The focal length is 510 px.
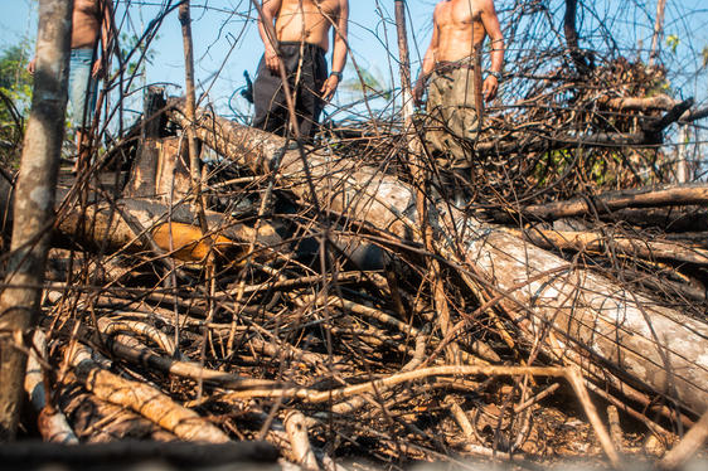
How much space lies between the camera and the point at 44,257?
1.46 metres

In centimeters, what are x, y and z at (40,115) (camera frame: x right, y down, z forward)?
(-82, -32, 145)

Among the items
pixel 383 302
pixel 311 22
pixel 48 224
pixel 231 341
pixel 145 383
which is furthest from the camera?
pixel 311 22

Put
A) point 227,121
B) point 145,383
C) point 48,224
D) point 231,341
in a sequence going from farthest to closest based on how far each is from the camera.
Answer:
point 227,121 → point 231,341 → point 145,383 → point 48,224

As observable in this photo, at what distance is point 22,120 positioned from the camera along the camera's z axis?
186cm

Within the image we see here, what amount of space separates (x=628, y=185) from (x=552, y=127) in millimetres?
1465

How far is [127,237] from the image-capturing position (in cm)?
287

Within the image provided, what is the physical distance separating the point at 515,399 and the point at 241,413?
4.46ft

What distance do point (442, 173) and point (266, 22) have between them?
1.79 meters

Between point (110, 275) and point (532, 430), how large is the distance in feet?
6.93

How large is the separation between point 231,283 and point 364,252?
738 millimetres

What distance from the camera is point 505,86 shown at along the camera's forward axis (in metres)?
4.99

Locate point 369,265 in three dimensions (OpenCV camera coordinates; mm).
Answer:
(96, 168, 2923)

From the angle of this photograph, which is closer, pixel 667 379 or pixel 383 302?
pixel 667 379

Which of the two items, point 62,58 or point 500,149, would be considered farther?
point 500,149

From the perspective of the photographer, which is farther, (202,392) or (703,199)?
(703,199)

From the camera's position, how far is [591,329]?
215 cm

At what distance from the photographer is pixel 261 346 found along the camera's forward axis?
2343 millimetres

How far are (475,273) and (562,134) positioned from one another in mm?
3097

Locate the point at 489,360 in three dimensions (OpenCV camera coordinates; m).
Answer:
(0.69, 0.63, 2.55)

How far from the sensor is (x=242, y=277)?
2158 millimetres

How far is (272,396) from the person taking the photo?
158 cm

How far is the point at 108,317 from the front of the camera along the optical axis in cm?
227
